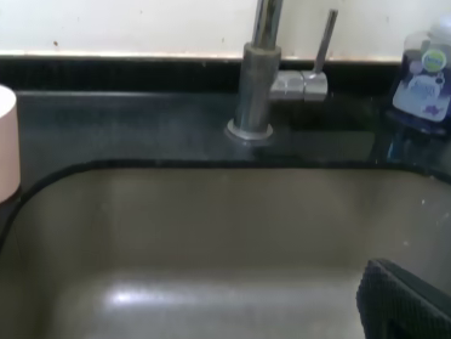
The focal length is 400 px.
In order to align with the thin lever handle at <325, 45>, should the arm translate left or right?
Right.

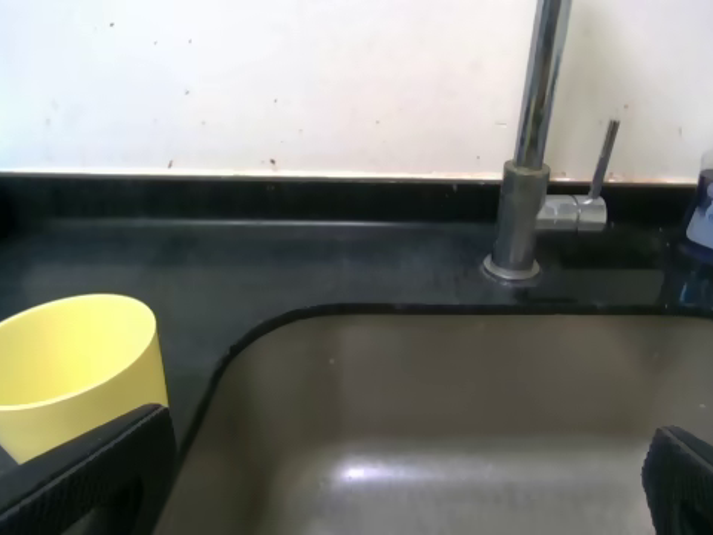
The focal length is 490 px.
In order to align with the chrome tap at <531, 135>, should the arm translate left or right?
Right.

